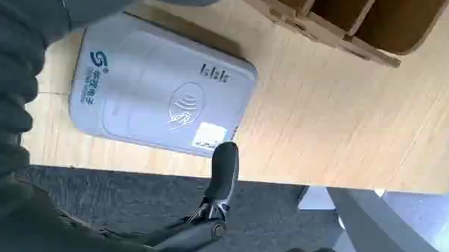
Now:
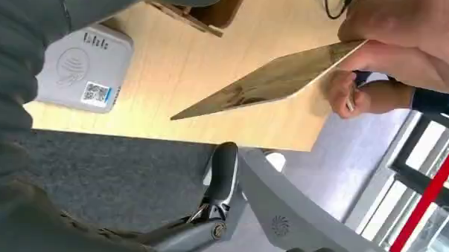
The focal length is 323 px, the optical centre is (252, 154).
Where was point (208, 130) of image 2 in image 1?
[330, 171]
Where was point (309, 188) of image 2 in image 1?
[414, 219]
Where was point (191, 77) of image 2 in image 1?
[318, 110]
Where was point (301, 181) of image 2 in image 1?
[405, 211]
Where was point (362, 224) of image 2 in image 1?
out of view
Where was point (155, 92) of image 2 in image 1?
[275, 129]
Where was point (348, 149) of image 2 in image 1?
out of view
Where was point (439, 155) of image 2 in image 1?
out of view
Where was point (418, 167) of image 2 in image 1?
out of view
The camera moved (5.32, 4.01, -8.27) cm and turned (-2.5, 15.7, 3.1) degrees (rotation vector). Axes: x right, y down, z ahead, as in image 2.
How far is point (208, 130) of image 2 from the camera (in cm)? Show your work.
In image 1: (330, 171)
Lens distortion: small
With the camera's turn undone = (330, 171) rotated by (2.5, -15.7, -3.1) degrees = (240, 155)
Shift in x = 240 - 208 = 32 px
Pixels from centre = 240 - 252 = -12 px
Depth = (focal length * move right - pixels from centre * move ahead) / shift = (323 * 5.32 - (-12) * (-8.27)) / 32 = (1718.36 - 99.24) / 32 = 1619.12 / 32 = 50.6 cm
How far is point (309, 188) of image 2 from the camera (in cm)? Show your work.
In image 1: (414, 219)
Lens distortion: small
With the camera's turn undone = (414, 219) rotated by (2.5, -15.7, -3.1) degrees = (316, 193)
Shift in x = 316 - 309 = 7 px, too small to triangulate
Depth by eye ≈ 285.3 cm
